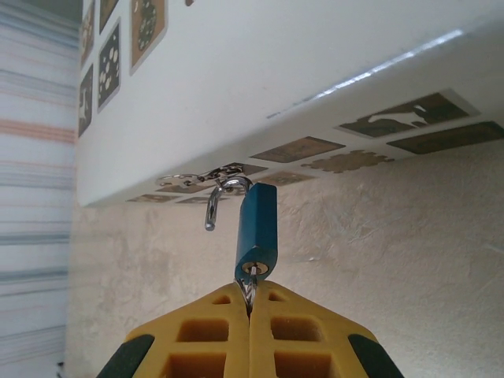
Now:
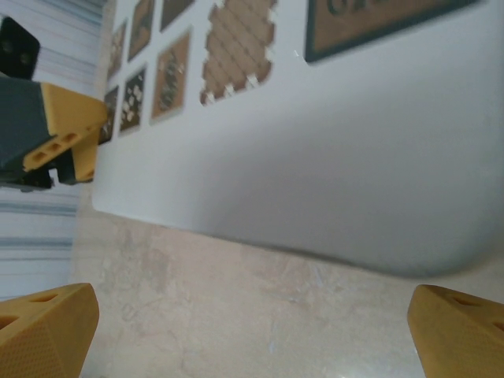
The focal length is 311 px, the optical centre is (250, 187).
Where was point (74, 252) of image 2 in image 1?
[71, 279]
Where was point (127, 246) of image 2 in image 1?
[124, 255]
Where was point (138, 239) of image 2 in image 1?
[135, 245]
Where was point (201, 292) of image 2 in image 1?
[208, 280]
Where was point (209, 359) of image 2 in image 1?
hidden
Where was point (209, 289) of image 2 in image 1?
[217, 274]
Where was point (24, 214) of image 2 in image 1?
[14, 246]
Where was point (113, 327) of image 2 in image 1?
[117, 346]
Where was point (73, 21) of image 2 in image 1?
[51, 47]
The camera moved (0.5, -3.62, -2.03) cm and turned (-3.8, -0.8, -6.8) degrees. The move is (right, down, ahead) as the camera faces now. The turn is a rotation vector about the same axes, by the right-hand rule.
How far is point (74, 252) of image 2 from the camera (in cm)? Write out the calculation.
Match in image 1: (71, 279)
Lens distortion: small
With the camera's turn undone = (71, 279) rotated by (3.8, 0.8, 6.8) degrees = (71, 235)
Shift in y = 235 − 252 = -17 px
Pixels from centre = 235 − 187 = 48 px
Depth = (focal length × move down − pixels from centre × move ahead) / shift = (311 × (-3.62) − 48 × (-2.03)) / (-17) = (-1125.82 − (-97.44)) / (-17) = -1028.38 / (-17) = 60.5 cm
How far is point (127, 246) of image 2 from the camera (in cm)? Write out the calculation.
Match in image 1: (124, 255)
Lens distortion: small
With the camera's turn undone = (124, 255) rotated by (3.8, 0.8, 6.8) degrees = (124, 219)
Shift in y = 219 − 246 = -27 px
Pixels from centre = 219 − 187 = 32 px
Depth = (focal length × move down − pixels from centre × move ahead) / shift = (311 × (-3.62) − 32 × (-2.03)) / (-27) = (-1125.82 − (-64.96)) / (-27) = -1060.86 / (-27) = 39.3 cm
